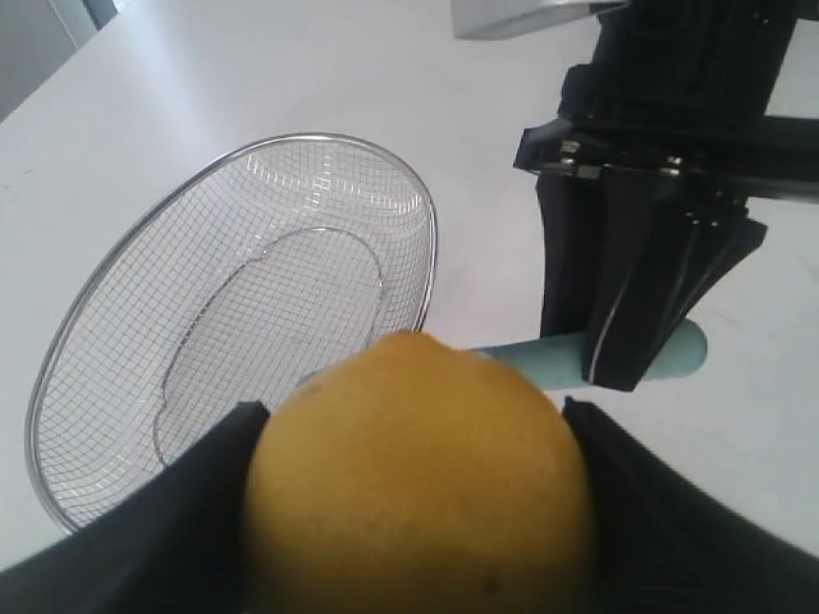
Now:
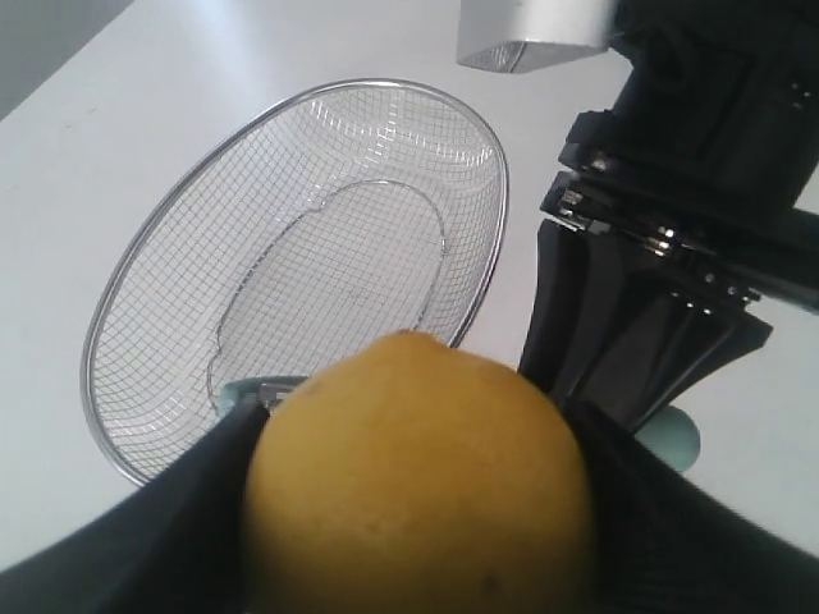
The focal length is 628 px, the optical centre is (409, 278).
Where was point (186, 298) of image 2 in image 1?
[129, 355]
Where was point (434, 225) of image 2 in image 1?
[372, 269]
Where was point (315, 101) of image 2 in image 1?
[251, 156]
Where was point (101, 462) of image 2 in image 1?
[49, 525]
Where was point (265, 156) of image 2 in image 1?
[204, 211]
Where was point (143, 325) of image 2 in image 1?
[87, 385]
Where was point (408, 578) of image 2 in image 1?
moved
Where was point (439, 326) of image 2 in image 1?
hidden
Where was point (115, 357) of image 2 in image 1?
[60, 419]
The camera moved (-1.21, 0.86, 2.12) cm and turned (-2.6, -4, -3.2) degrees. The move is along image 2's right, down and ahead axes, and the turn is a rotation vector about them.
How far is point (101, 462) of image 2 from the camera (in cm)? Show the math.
In image 1: (49, 525)
Lens distortion: small
Without the rotation = (49, 525) rotated by (2.6, 4, 3.2) degrees = (98, 466)
Parallax in y = 466 - 462 = 4 px, too small to triangulate
Depth ≈ 38.0 cm
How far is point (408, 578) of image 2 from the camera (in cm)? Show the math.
In image 1: it moved, so can't triangulate
Depth ≈ 7.7 cm
